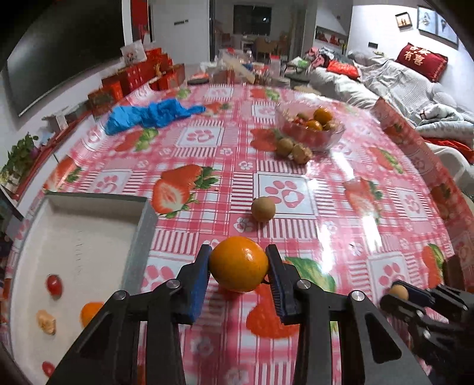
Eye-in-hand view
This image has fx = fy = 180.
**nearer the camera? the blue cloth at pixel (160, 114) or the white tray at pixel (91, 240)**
the white tray

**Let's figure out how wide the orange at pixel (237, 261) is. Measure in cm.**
approx. 3.4 cm

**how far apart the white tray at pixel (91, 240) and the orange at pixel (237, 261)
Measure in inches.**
approx. 7.3 in

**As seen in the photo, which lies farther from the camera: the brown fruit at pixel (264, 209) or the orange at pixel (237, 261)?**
the brown fruit

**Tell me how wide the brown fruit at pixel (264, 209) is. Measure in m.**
approx. 0.024 m

